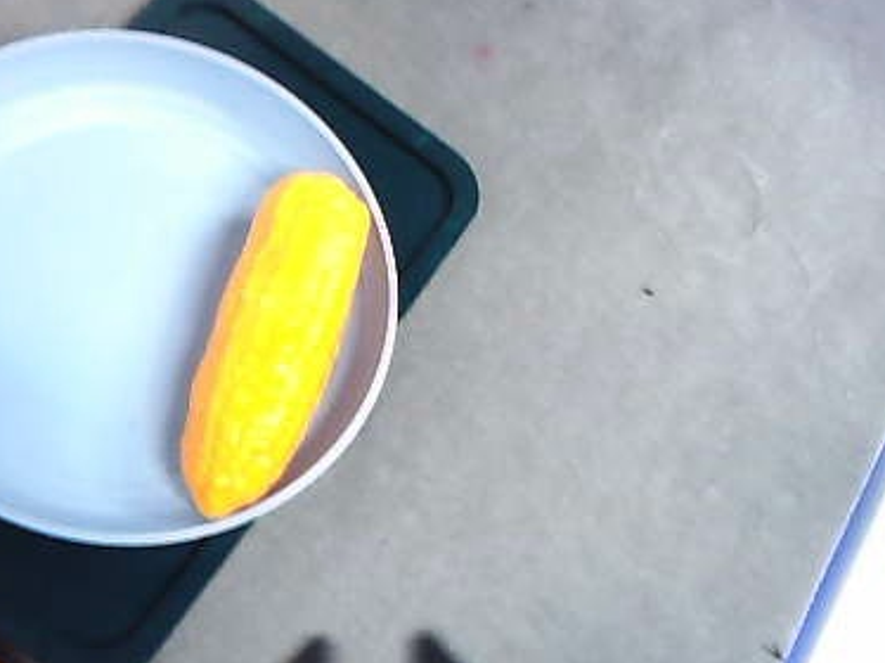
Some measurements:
Q: Based on real dimensions, which is larger, the corn or the plate at (48, 214)?
A: the plate
Q: Looking through the camera, how would the corn at (285, 309) have to move, left/right, up/down and forward/back, to end up at the plate at (48, 214)?
A: 9.7 centimetres left / 4.1 centimetres up / 3.4 centimetres forward
